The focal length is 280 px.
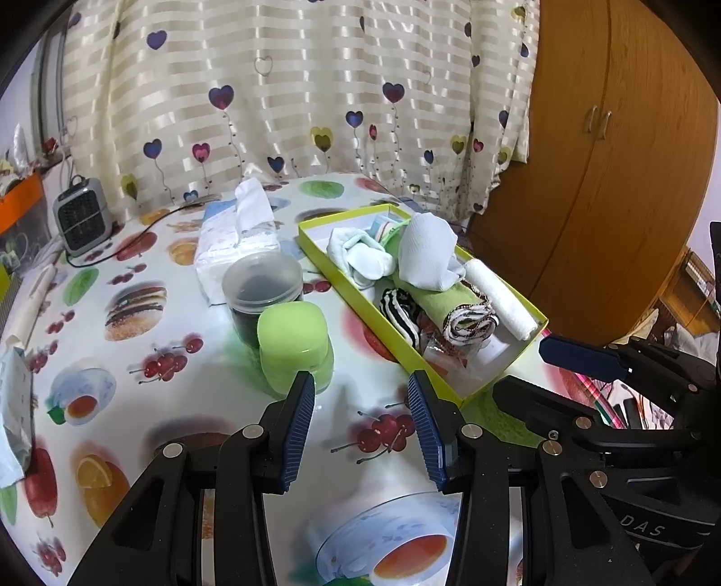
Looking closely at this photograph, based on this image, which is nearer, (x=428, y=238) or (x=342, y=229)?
(x=428, y=238)

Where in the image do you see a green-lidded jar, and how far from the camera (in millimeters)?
(295, 347), 171 millimeters

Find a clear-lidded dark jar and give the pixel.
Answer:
(262,289)

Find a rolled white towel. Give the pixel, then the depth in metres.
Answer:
(500,298), 0.250 metres

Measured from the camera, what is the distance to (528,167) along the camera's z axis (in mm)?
763

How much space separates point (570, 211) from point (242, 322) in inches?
38.03

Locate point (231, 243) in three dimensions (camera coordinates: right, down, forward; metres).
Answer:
(-0.120, -0.059, 0.237)

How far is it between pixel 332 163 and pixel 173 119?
0.442 m

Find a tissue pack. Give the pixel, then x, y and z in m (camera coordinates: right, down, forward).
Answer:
[239, 244], at (-0.112, -0.058, 0.238)

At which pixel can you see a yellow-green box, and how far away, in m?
(532, 336), 0.231 m

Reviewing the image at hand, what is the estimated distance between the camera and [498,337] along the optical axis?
0.853ft

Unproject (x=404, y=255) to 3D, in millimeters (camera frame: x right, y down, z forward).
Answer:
(38, -43, 232)

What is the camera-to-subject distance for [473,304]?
0.649ft

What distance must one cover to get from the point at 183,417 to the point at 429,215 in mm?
269

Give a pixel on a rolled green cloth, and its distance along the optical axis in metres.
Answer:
[455, 311], 0.193 metres

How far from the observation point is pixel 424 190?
869mm

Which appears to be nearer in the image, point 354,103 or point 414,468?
point 414,468

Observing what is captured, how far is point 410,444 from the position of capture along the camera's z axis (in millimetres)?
187

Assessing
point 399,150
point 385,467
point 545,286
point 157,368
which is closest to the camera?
point 385,467

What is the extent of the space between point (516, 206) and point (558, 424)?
1026mm

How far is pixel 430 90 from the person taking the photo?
2.036 ft

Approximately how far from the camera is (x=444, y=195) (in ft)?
2.963

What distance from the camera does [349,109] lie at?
0.565m
